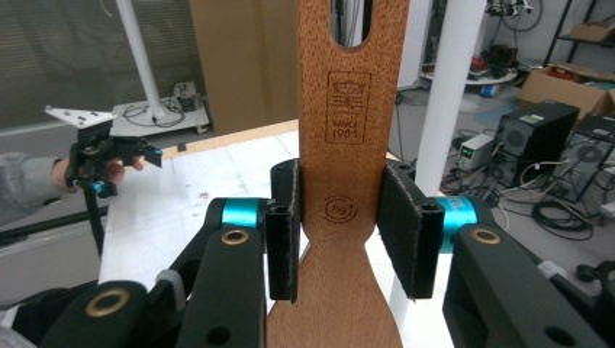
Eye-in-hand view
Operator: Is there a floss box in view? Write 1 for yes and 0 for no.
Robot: 0
